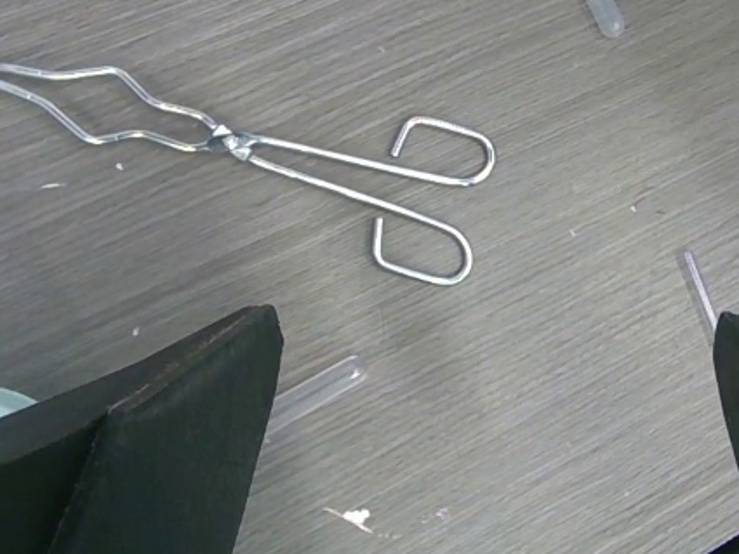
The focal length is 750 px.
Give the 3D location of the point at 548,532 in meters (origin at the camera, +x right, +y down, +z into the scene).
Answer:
(0.086, 0.122, 0.355)

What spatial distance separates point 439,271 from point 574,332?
7.3 cm

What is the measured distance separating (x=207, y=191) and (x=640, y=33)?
228 mm

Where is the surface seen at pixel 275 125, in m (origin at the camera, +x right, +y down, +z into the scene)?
(-0.042, -0.070, 0.356)

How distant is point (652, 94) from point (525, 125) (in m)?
0.07

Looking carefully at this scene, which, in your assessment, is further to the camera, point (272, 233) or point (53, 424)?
point (272, 233)

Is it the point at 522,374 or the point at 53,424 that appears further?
the point at 522,374

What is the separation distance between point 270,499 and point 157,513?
0.835 feet

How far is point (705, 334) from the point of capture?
0.36 metres

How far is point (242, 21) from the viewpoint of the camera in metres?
0.36

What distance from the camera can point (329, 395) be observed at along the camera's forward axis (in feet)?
1.16

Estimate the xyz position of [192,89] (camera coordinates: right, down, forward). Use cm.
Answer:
(-7.9, -8.6, 35.5)

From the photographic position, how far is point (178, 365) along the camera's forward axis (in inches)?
4.49

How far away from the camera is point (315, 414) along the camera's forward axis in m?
0.35

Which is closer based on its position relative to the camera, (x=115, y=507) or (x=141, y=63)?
(x=115, y=507)

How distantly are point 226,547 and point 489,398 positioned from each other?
0.783ft

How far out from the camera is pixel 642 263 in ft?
1.18

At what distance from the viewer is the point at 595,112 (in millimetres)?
362

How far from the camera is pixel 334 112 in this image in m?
0.36

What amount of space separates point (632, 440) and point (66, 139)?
294mm

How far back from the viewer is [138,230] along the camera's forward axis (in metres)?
0.35
